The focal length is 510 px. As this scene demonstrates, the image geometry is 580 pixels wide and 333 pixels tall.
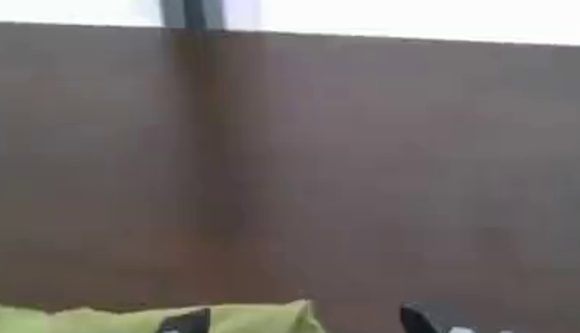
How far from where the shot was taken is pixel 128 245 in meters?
0.320

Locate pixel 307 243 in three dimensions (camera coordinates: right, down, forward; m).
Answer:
(0.011, 0.048, 0.317)

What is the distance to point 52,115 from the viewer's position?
17.96 inches

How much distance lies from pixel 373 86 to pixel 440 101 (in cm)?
6.4

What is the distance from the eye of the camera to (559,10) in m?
0.688

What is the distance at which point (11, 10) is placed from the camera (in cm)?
76.4

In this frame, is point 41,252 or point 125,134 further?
point 125,134

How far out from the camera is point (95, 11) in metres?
0.762

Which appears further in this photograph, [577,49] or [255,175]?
[577,49]

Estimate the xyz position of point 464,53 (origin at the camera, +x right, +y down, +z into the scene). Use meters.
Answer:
(0.178, -0.114, 0.527)

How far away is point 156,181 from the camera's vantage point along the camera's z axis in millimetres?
373

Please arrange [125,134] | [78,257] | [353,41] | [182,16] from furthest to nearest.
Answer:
1. [182,16]
2. [353,41]
3. [125,134]
4. [78,257]

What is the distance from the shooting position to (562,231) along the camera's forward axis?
0.318 m

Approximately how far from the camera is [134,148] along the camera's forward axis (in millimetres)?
409

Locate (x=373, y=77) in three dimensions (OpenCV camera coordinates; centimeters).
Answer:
(8.0, -8.5, 49.4)

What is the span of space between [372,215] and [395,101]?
0.153 meters

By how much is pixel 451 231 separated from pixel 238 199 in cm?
14.3

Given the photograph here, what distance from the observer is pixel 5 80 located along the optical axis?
1.714ft

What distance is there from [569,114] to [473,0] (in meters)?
0.325

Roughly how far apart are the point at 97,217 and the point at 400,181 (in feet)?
0.698

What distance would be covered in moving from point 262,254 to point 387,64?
28.1 cm

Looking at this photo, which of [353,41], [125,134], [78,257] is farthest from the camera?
[353,41]

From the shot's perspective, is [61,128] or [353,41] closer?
[61,128]
